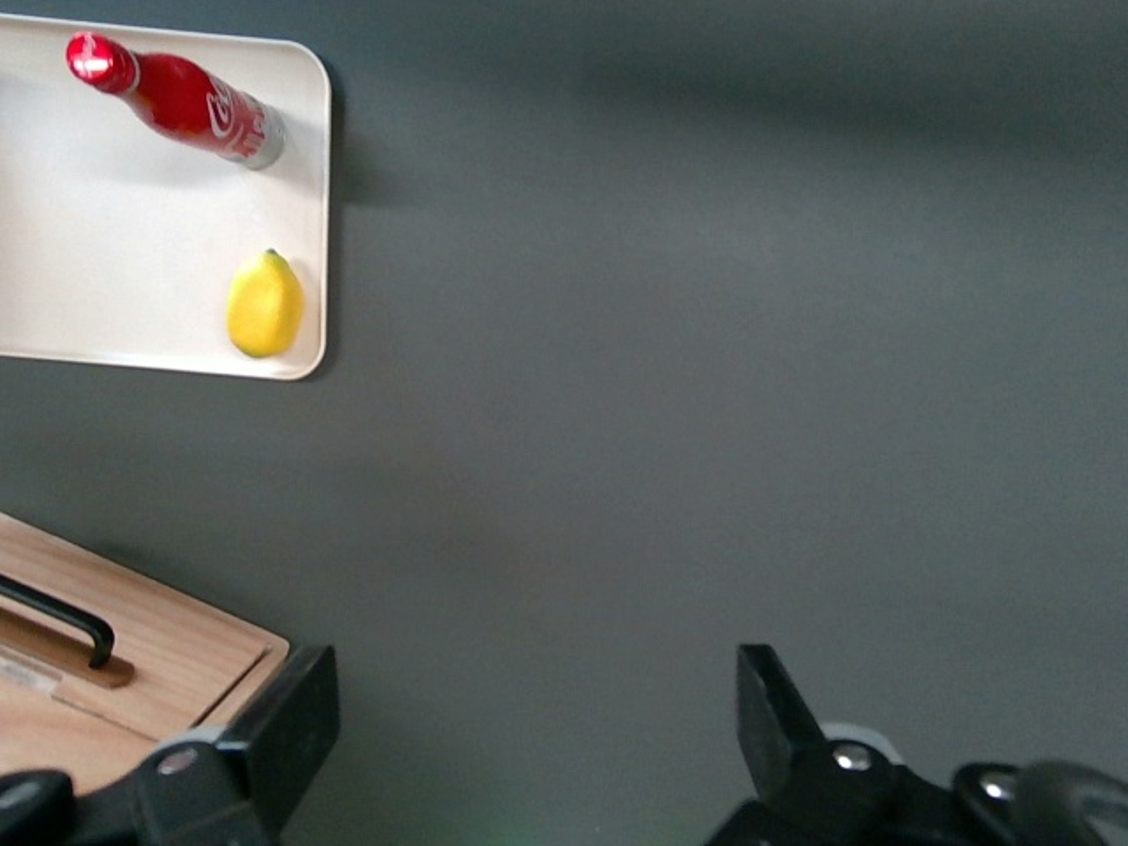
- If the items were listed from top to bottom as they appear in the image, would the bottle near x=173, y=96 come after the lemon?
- no
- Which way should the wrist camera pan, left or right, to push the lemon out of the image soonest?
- right
